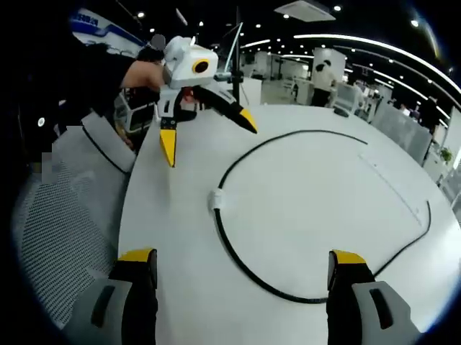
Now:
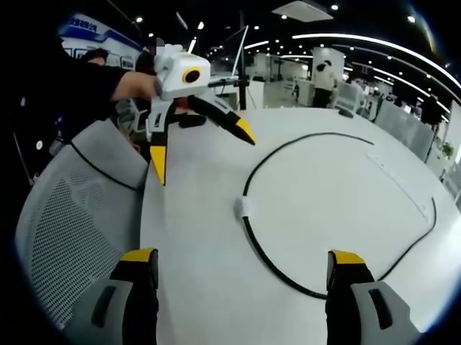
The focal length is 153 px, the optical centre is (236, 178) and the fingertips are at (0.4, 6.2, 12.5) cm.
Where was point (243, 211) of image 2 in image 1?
[215, 203]
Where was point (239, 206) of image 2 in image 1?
[212, 198]
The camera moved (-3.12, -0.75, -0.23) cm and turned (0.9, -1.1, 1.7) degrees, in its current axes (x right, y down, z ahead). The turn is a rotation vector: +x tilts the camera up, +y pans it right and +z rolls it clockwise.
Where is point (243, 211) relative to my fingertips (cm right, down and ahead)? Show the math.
In image 1: (215, 203)
Lens distortion: small
Corrected for the turn = (215, 203) rotated by (-0.9, 1.1, -1.7) degrees = (219, 206)
Parallax in x = 219 - 243 = -24 px
Pixels from centre = 219 - 236 = -17 px
Depth = (focal length * move right - pixels from centre * move ahead) / parallax = (153 * (-3.12) - (-17) * (-0.23)) / (-24) = (-477.36 - 3.91) / (-24) = -481.27 / (-24) = 20.1 cm
Right of the camera = (x - centre x) * depth / focal length = (243 - 236) * 20.1 / 153 = 0.9 cm
Down from the camera = (y - centre y) * depth / focal length = (211 - 178) * 20.1 / 153 = 4.3 cm
Offset = (right, down, depth) - fingertips = (0.9, 4.3, 20.1) - (0.4, 6.2, 12.5) = (0.5, -1.9, 7.6) cm
Is that point where the fingertips would close? no
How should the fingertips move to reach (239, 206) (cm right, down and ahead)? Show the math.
In image 1: (212, 198)
Lens distortion: small
Corrected for the turn = (212, 198) rotated by (-0.9, 1.1, -1.7) degrees = (216, 201)
Parallax in x = 216 - 239 = -23 px
Pixels from centre = 216 - 236 = -20 px
Depth = (focal length * move right - pixels from centre * move ahead) / parallax = (153 * (-3.12) - (-20) * (-0.23)) / (-23) = (-477.36 - 4.6) / (-23) = -481.96 / (-23) = 21.0 cm
Right of the camera: about 0.4 cm
Down from the camera: about 4.0 cm
Offset = (right, down, depth) - fingertips = (0.4, 4.0, 21.0) - (0.4, 6.2, 12.5) = (0.0, -2.2, 8.5) cm
Is that point where the fingertips would close? no
